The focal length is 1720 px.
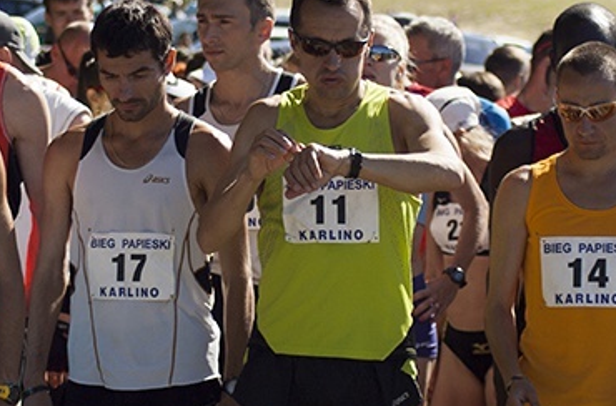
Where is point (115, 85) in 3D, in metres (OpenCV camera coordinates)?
(-0.63, -0.38, 5.60)

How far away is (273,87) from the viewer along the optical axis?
259 inches

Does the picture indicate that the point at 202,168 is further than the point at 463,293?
No

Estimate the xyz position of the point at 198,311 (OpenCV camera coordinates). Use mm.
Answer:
(-358, 358, 5654)

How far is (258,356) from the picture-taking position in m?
5.53

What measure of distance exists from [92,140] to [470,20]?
60049 mm

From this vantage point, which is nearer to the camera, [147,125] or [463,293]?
[147,125]

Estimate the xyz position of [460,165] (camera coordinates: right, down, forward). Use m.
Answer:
(0.48, -0.12, 5.47)

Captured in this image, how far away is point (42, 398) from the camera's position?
5.59m

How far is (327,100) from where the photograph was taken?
557 centimetres

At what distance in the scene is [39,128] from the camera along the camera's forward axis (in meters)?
6.07

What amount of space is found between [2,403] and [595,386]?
1868 mm

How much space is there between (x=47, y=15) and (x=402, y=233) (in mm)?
5115

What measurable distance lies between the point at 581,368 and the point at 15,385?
5.89 feet

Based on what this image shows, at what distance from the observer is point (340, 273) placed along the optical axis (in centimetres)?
542

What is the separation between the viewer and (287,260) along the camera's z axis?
216 inches

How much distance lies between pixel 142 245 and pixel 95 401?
1.73 ft

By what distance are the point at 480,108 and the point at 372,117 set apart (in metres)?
2.28

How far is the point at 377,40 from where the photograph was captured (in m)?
7.22

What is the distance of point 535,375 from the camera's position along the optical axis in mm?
5565

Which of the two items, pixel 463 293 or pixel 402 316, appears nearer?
pixel 402 316
